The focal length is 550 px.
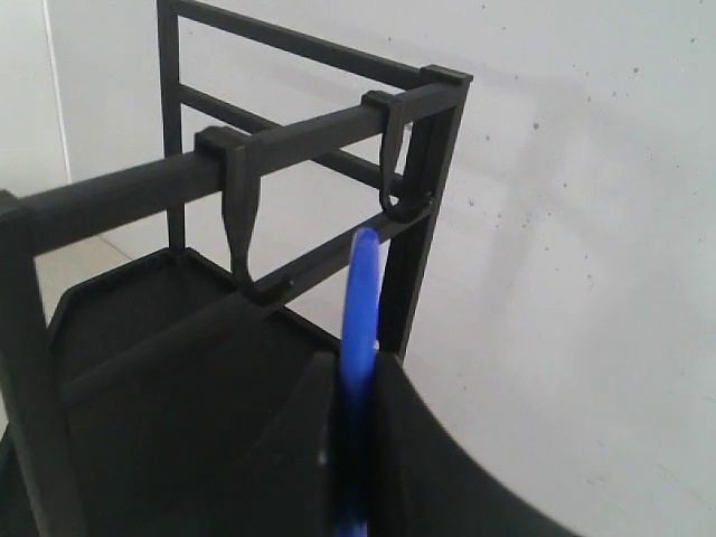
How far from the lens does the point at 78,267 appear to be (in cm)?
70.8

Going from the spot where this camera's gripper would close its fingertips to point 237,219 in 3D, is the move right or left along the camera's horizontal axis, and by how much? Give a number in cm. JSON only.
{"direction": "left", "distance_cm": 3.4}

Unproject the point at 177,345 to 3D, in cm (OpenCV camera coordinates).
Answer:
(-5.5, 3.0, 16.9)

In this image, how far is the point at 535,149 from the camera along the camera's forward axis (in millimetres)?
333

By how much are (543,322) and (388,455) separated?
32.2cm

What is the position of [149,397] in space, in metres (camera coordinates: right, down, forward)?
(-0.125, 0.092, 0.336)

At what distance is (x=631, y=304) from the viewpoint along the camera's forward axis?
0.334 meters

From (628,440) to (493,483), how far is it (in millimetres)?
356

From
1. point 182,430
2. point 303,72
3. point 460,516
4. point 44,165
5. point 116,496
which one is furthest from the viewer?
point 44,165

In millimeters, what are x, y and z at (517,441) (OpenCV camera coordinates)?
(126, 153, 433)

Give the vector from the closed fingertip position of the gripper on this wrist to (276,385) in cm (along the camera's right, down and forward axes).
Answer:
(-5.0, 5.8, 23.4)

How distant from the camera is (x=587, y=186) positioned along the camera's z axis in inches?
12.67

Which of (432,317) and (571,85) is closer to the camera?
(571,85)

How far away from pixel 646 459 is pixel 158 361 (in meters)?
0.340

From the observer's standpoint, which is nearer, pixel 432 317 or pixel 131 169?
pixel 131 169

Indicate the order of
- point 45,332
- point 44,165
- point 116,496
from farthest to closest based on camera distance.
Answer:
point 44,165
point 116,496
point 45,332

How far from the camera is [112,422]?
317 millimetres

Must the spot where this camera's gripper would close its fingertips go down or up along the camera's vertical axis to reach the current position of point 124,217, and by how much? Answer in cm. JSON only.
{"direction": "up", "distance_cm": 3.9}

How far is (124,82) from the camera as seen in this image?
1.950ft

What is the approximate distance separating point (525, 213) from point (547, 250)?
2.8cm

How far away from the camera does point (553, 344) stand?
14.87 inches

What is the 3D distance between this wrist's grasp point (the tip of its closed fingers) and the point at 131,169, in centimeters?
7.7

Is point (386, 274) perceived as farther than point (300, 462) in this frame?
Yes

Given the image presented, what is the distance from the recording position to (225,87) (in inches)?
19.44

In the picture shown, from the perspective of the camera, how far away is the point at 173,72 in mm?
388

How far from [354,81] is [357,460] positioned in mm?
343

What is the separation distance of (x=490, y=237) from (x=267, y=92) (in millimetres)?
224
